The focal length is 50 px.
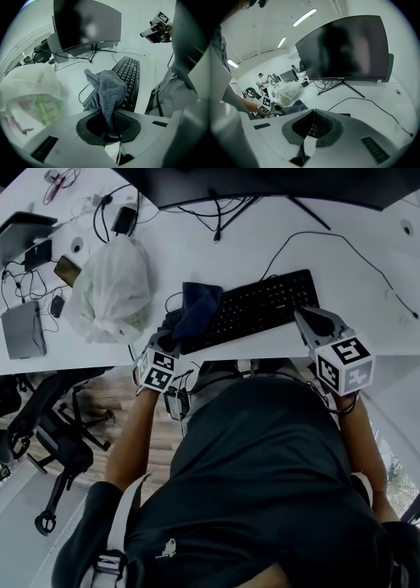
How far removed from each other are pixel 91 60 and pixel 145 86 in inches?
13.77

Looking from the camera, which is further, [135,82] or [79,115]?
[135,82]

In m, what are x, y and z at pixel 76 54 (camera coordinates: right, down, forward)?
(-0.255, -0.262, 0.367)

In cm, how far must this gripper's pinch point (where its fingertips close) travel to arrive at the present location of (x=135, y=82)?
15.1

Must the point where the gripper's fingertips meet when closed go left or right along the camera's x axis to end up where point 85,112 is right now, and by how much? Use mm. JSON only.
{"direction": "left", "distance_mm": 44}

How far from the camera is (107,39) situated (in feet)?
1.178

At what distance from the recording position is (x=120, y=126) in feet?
0.223

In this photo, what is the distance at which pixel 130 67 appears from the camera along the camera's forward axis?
253mm

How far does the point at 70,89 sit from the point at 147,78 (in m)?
0.377

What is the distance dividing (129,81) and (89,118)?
0.181 meters

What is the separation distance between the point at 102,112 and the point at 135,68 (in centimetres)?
27.6

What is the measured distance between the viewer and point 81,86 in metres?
0.188

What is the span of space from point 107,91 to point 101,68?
0.196 metres

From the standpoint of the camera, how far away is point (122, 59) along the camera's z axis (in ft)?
1.010

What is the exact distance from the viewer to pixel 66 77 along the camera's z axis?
0.222 meters

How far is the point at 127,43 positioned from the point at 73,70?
0.956m

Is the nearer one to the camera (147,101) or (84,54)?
(147,101)

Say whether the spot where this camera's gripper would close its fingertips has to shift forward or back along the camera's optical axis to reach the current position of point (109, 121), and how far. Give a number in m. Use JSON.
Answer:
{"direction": "back", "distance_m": 0.030}

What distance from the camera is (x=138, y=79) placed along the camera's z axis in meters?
0.196

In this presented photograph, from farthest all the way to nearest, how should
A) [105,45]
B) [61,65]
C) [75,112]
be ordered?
1. [105,45]
2. [61,65]
3. [75,112]

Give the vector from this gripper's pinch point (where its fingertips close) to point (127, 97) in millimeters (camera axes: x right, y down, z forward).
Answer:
(60, -10, 31)

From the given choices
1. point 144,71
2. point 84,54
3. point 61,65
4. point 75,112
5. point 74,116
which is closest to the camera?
point 74,116

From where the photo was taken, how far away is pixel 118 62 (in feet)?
0.908

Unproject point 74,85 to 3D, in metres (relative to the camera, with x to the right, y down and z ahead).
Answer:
(-0.131, 0.006, 0.193)

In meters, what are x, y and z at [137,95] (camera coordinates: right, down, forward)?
(0.109, 0.039, 0.152)

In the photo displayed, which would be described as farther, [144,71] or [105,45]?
[105,45]

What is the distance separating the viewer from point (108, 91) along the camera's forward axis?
97 millimetres
